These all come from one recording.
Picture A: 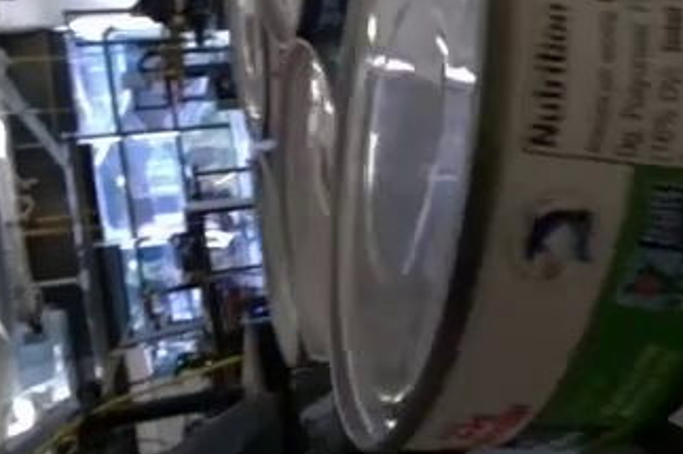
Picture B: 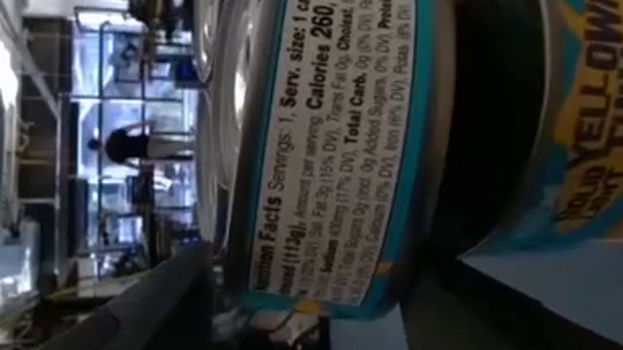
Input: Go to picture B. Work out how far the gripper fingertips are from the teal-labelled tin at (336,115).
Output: 0.033 m
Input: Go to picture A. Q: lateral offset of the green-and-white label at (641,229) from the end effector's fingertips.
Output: 0.017 m right
